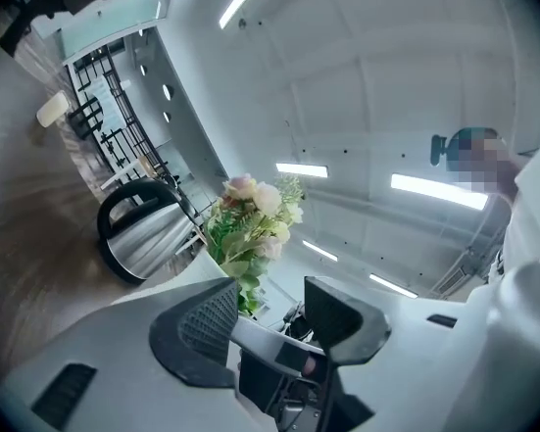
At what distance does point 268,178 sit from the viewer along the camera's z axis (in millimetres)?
4342

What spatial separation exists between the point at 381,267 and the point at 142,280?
15.289ft

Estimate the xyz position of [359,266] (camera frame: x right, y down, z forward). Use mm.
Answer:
(2664, 1556, 3970)

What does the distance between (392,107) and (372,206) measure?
1863mm

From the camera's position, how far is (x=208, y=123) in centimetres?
285.4

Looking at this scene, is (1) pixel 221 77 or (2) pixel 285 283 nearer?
(1) pixel 221 77

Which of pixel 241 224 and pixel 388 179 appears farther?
pixel 388 179

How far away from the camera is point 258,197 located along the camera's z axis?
0.133 meters

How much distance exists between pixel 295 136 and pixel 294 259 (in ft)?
14.151

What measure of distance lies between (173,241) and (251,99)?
12.883 feet

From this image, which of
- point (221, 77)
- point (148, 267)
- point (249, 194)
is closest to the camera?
point (249, 194)

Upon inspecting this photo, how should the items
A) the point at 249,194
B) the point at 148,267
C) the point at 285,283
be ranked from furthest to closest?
the point at 285,283 → the point at 148,267 → the point at 249,194

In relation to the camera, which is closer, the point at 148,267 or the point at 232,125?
the point at 148,267

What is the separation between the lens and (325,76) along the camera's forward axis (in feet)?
5.975

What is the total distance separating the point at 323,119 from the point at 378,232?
8.782 feet

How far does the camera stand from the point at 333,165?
288.0 centimetres

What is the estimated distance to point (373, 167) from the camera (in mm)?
2260

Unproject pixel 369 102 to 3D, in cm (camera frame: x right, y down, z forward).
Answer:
(154.2, -172.4, 165.0)

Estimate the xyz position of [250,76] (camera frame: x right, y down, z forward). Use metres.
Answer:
(-0.447, -3.156, 2.560)

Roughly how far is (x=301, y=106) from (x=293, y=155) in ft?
3.865

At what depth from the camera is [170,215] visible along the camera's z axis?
29.0 centimetres

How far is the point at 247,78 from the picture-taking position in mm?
2613

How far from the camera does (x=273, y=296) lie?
4730mm
